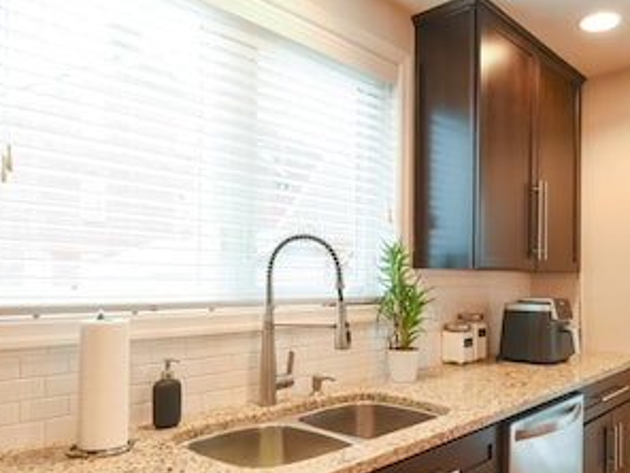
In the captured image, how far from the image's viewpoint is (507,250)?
95.0 inches

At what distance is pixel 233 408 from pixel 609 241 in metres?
2.26

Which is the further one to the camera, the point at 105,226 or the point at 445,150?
the point at 445,150

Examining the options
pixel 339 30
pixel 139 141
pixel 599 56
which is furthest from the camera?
pixel 599 56

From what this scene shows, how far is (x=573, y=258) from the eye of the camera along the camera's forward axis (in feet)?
9.57

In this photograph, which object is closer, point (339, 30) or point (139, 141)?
point (139, 141)

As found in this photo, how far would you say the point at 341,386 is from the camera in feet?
6.78

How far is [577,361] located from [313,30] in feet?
6.45

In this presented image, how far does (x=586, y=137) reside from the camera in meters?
3.02

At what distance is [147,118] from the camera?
1.74m

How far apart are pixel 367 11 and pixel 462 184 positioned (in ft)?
2.64

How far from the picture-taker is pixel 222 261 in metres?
1.89

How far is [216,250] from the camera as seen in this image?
187 cm

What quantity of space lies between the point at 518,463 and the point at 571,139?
77.0 inches

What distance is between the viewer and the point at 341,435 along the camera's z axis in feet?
5.58

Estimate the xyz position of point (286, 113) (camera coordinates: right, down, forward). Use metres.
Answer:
(-0.09, -0.44, 2.09)

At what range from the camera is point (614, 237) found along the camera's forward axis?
2855 mm

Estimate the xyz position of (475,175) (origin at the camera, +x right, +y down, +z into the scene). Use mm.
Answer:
(689, -251, 2269)

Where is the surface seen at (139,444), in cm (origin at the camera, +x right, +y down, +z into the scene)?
(-43, 53, 144)

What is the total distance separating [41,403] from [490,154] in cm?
186

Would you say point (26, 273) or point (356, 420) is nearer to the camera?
point (26, 273)

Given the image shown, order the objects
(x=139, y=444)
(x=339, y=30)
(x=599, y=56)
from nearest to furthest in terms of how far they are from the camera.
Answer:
1. (x=139, y=444)
2. (x=339, y=30)
3. (x=599, y=56)

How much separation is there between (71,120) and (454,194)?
1.44 meters
